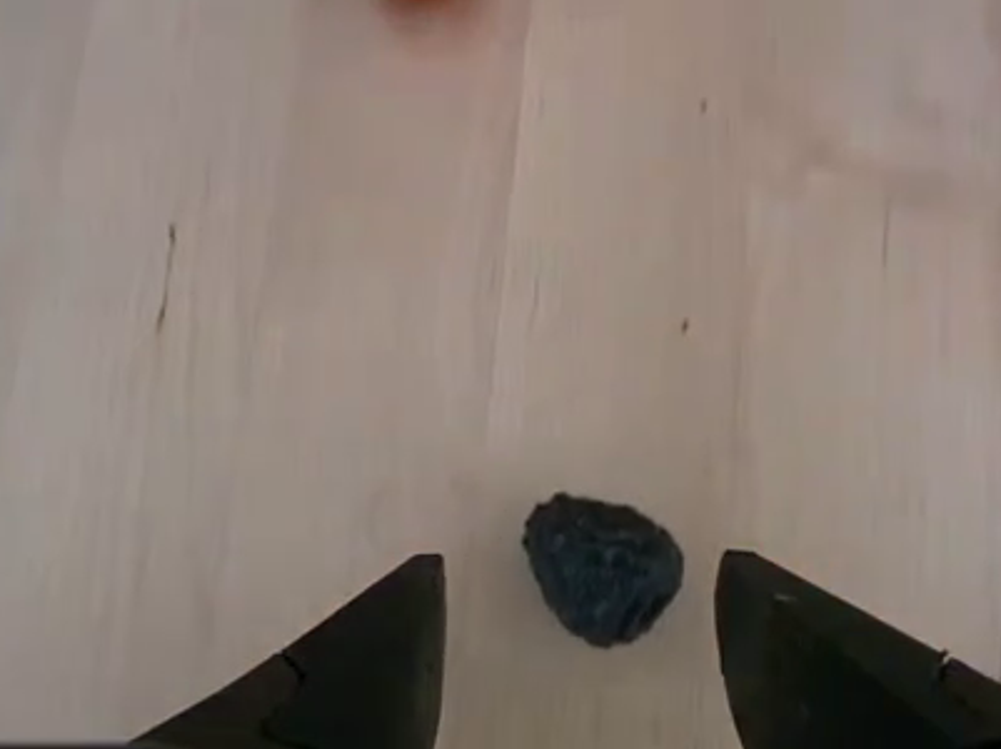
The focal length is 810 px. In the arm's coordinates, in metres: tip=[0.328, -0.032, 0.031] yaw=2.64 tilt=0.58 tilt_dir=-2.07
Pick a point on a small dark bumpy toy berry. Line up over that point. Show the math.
Small dark bumpy toy berry: pixel (602, 570)
Where the gripper would land: (552, 607)
Error right in the image ≈ 0.007 m
Error up in the image ≈ 0.005 m
Image right, in the arm's axes = (cos(yaw), sin(yaw)) = (cos(2.64), sin(2.64)) = (-0.877, 0.481)
Image up, in the arm's axes = (-sin(yaw), cos(yaw)) = (-0.481, -0.877)
Move = error right × image right + error up × image up = 0.007 × (-0.877, 0.481) + 0.005 × (-0.481, -0.877) = (-0.009, -0.001) m
Goal = tip + move = (0.328, -0.032) + (-0.009, -0.001) = (0.319, -0.033) m
Distance to move = √((-0.009)² + (-0.001)²) = 0.009 m
Lined up before moving (within 0.02 m)? 0.009 < 0.02, so yes
